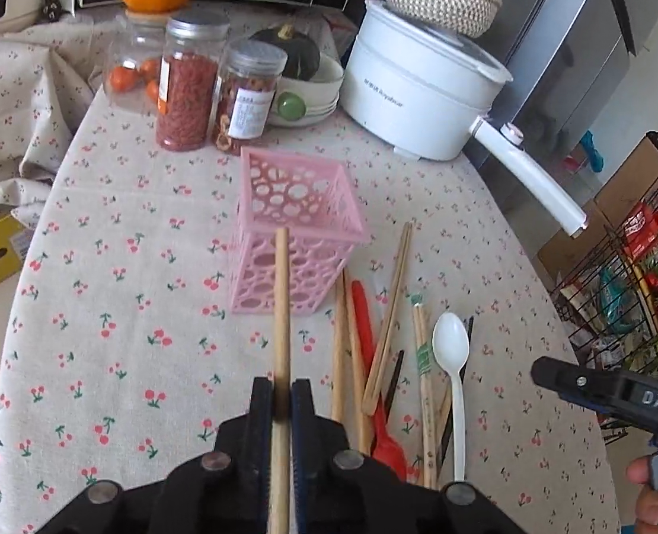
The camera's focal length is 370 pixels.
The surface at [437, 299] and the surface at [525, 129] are 52.5 cm apart.
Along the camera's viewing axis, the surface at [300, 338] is 27.4 cm out.
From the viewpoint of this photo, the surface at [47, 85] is 33.5 cm away.
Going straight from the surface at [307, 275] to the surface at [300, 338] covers 5.6 cm.
